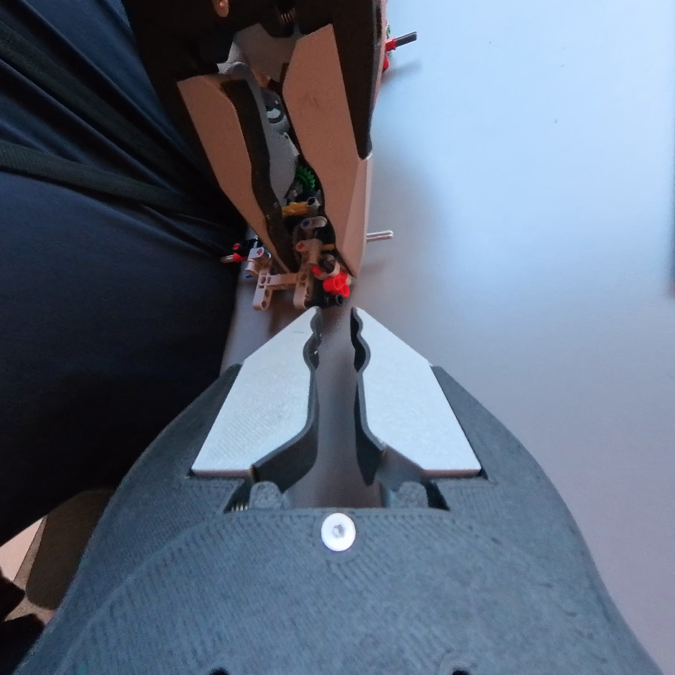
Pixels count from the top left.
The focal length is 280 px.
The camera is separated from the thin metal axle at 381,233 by 165 millimetres.
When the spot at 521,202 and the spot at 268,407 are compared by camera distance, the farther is the spot at 521,202.
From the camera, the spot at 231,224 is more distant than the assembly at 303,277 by 55 millimetres.
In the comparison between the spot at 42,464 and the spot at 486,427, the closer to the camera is the spot at 486,427.
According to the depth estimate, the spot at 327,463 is 149 millimetres from the camera.
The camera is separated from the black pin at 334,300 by 159 millimetres.
